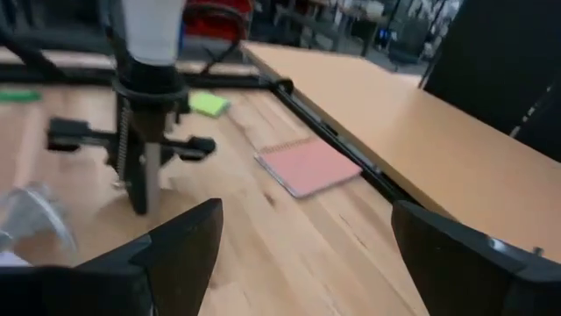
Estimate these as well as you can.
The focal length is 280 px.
What distance lies between the pink notebook at pixel column 308, row 167 and the tips of the gripper?
a. 6 centimetres b. 12 centimetres c. 43 centimetres d. 23 centimetres

c

